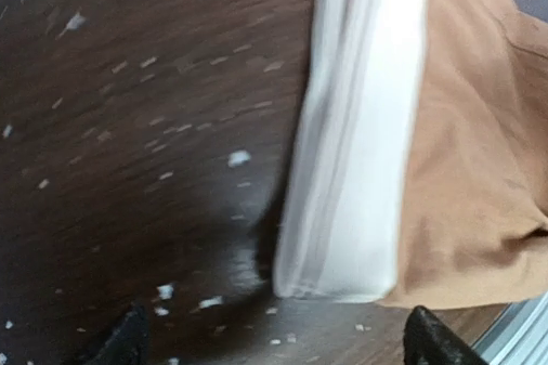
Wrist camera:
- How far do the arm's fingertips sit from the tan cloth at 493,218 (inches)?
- ~4.5 inches
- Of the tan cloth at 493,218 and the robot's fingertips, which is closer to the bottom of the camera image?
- the robot's fingertips
